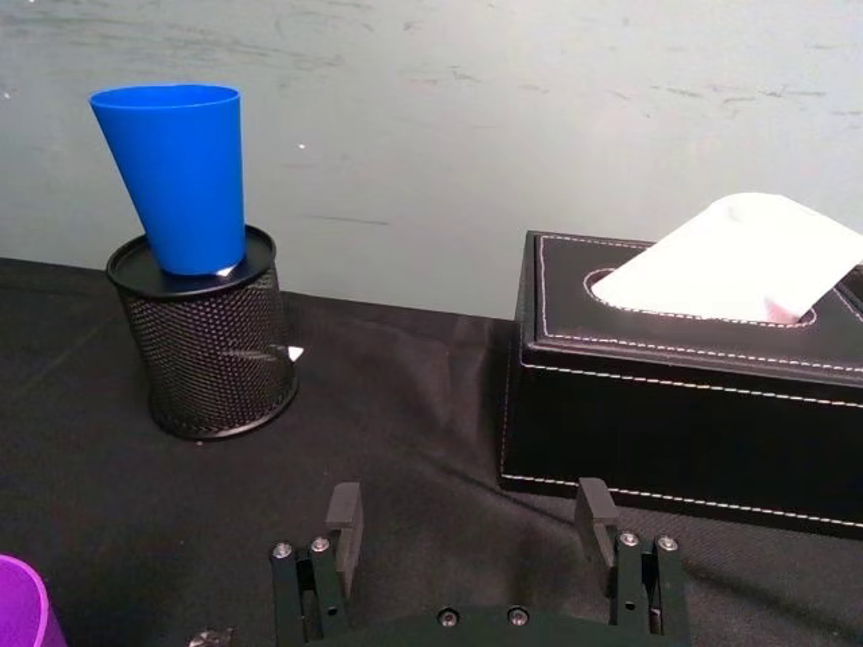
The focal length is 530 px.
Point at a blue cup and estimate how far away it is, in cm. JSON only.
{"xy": [171, 135], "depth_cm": 22.3}
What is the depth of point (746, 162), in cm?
56.2
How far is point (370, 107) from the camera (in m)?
0.608
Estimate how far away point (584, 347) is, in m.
0.231
